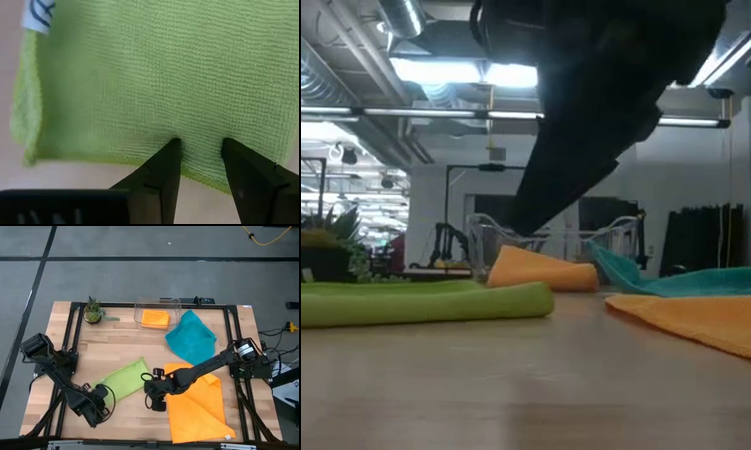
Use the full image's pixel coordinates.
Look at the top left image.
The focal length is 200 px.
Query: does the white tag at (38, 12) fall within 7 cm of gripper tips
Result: no
